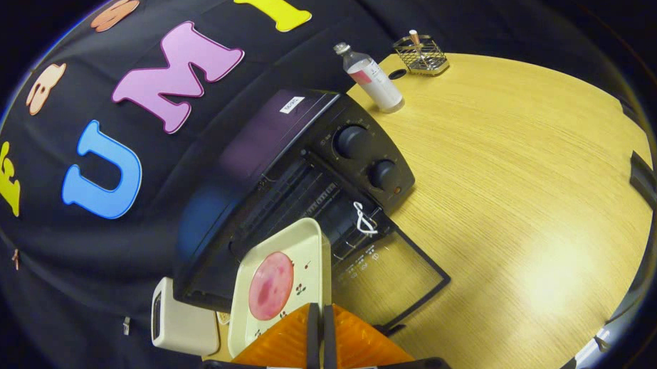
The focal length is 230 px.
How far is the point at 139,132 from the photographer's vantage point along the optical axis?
531 millimetres

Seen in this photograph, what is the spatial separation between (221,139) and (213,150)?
1.76 inches

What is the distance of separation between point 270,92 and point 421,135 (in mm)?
515

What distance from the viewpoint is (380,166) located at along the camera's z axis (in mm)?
260

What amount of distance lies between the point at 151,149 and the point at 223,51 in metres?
0.42

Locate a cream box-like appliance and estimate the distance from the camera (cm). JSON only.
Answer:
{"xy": [183, 321], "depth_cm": 35.1}

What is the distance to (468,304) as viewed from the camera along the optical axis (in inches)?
7.41

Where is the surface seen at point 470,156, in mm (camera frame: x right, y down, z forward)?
(206, -53, 295)

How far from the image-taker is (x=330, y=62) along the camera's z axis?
2.367 feet

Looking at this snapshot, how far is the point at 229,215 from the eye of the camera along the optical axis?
0.21 m

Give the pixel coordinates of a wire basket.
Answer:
[421,55]

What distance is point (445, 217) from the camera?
274mm

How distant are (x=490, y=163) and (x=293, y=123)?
10.34 inches

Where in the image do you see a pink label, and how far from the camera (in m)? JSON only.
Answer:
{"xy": [371, 77], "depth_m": 0.401}

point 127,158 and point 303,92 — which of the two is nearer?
point 303,92

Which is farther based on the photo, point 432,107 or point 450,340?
point 432,107

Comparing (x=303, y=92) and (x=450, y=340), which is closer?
(x=450, y=340)

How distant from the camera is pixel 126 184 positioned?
55.2 cm

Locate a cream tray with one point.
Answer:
(286, 261)

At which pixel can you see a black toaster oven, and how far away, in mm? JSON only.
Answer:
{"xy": [286, 161], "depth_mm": 213}

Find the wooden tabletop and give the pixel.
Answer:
[521,183]

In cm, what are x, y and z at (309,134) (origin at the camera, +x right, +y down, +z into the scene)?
(-1.7, -5.3, 21.1)

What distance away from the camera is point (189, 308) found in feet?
1.30
